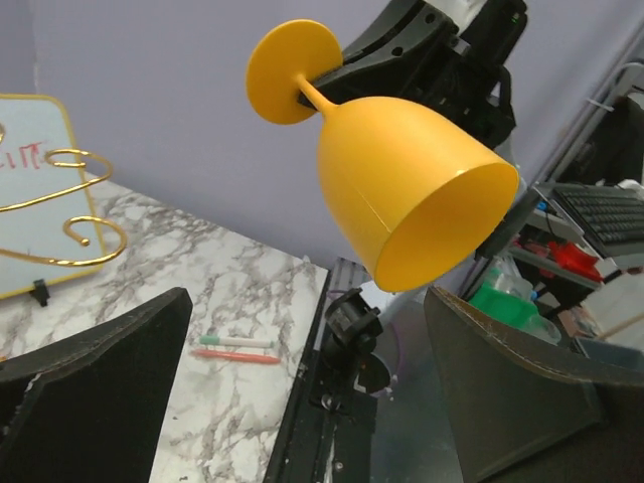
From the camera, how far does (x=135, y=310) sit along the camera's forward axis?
0.118 m

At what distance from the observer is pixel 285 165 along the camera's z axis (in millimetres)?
846

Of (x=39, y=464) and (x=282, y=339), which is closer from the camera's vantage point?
(x=39, y=464)

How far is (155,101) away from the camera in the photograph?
2.682 feet

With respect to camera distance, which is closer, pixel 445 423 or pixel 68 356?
pixel 68 356

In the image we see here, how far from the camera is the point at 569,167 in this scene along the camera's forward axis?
28.22 inches

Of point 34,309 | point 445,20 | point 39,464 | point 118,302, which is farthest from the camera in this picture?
point 118,302

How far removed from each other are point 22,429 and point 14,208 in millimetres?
601

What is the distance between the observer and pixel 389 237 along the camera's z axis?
0.526ft

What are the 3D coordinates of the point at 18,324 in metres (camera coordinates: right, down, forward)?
(-0.434, 0.111, 0.552)

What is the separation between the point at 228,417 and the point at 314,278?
378 millimetres

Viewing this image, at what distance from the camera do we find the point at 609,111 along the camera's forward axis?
65.6cm

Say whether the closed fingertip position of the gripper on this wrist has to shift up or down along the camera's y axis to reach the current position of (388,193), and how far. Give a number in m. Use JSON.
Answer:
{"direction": "up", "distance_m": 0.041}

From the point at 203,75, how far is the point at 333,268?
1.663ft

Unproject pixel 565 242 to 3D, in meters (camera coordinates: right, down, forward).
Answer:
(0.848, -0.016, 1.383)

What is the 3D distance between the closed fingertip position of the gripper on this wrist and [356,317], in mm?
460

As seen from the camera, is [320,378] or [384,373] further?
[384,373]

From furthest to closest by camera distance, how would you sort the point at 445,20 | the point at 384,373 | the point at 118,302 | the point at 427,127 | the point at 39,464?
the point at 384,373, the point at 118,302, the point at 445,20, the point at 427,127, the point at 39,464

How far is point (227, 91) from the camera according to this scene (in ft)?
2.563

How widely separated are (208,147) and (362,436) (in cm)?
64.4

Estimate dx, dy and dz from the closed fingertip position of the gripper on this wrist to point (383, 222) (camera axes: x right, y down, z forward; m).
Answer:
(0.031, -0.029, 0.013)

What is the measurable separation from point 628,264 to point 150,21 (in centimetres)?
93.5

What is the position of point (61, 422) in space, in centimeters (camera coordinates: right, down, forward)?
(-5.2, 3.5, 7.7)

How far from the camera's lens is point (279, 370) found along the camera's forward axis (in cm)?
64.3

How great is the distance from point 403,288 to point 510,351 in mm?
119

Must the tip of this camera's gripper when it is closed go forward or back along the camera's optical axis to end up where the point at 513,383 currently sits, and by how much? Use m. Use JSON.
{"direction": "back", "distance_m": 0.067}

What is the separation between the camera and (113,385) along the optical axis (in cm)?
9.5
